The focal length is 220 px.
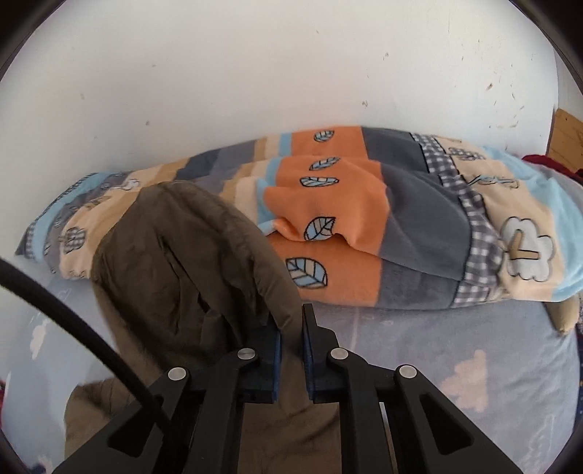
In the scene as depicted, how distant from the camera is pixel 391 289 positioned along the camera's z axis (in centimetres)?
25.2

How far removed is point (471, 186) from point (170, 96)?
80.5cm

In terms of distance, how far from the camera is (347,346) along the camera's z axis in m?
0.26

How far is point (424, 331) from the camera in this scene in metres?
0.25

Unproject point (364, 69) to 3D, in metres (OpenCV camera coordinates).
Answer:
(0.196, -0.464, 0.407)

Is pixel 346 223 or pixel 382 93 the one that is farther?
pixel 382 93

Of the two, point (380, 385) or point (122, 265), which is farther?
point (122, 265)

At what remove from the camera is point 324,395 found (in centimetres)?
6.5

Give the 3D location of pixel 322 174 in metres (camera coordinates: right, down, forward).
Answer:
(0.046, -0.104, 0.289)

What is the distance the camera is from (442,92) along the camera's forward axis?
38.3 centimetres

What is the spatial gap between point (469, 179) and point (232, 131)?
61.6cm

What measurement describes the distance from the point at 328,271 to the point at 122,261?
8.28 inches

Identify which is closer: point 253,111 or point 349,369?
point 349,369

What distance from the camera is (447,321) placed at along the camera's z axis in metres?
0.25

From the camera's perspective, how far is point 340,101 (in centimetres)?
48.6

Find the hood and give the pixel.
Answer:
(204, 263)

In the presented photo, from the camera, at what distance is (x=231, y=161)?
50.8 cm

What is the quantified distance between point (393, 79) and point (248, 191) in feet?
1.63
